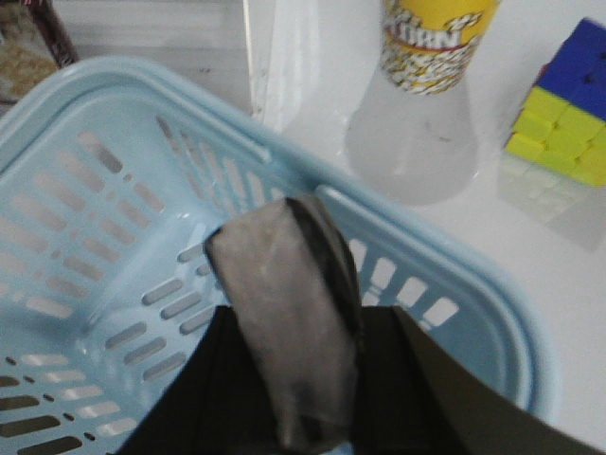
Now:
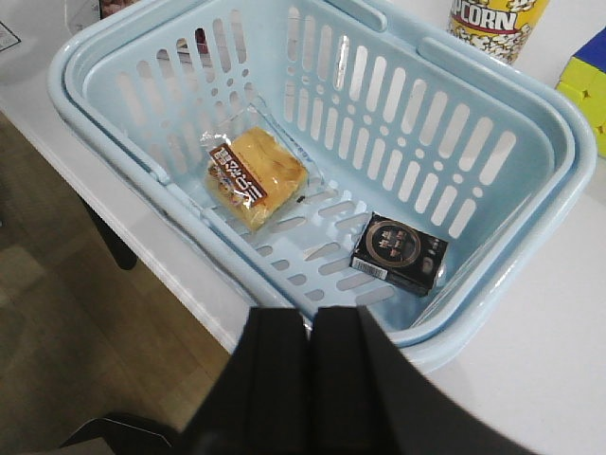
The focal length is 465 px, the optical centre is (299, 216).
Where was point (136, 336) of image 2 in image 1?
hidden
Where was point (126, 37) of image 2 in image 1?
out of view
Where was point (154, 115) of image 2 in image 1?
[15, 278]
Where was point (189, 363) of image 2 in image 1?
hidden
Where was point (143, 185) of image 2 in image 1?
out of view
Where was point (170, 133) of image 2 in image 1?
[47, 279]
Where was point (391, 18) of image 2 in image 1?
[277, 153]
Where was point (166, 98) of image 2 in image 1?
[23, 256]
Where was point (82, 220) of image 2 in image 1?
hidden
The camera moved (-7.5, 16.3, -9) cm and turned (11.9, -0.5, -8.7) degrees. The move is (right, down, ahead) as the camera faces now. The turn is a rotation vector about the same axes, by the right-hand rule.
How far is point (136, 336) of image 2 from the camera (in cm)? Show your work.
Same point in image 1: hidden, so can't triangulate
Depth by eye ≈ 119.8 cm
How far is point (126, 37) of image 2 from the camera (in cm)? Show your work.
Same point in image 1: out of view, so can't triangulate
Depth by eye ≈ 34.0 cm
